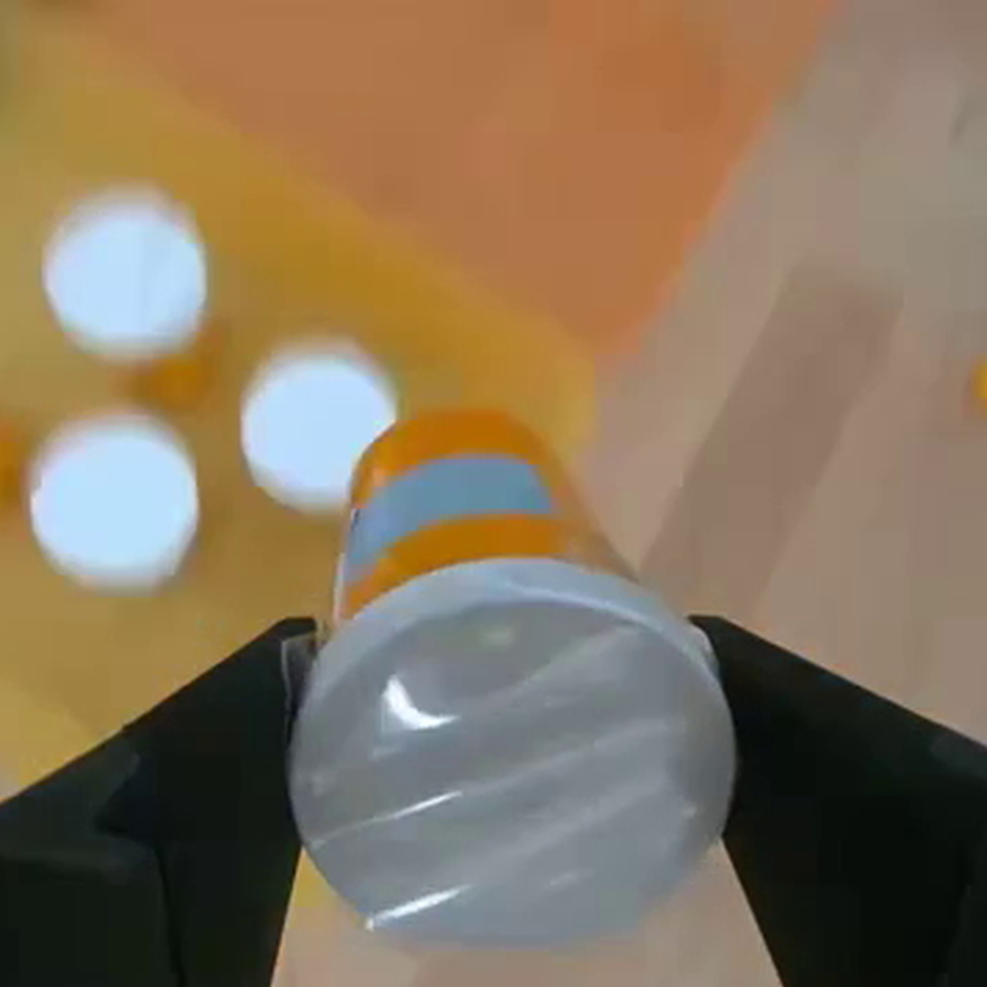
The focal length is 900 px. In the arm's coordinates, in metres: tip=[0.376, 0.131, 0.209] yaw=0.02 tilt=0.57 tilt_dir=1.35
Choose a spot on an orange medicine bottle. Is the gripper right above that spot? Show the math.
Orange medicine bottle: at (460, 512)
Where the gripper would land: (506, 662)
Error right in the picture ≈ -0.008 m
Error up in the picture ≈ 0.017 m
Picture right, in the arm's axes = (cos(yaw), sin(yaw)) = (cos(0.02), sin(0.02)) = (1.000, 0.020)
Picture up, in the arm's axes = (-sin(yaw), cos(yaw)) = (-0.020, 1.000)
Move = error right × picture right + error up × picture up = -0.008 × (1.000, 0.020) + 0.017 × (-0.020, 1.000) = (-0.008, 0.017) m
Goal = tip + move = (0.376, 0.131) + (-0.008, 0.017) = (0.368, 0.148) m
Length of the move = √((-0.008)² + 0.017²) = 0.019 m
Lined up (within 0.02 m)? 0.019 < 0.02, so yes
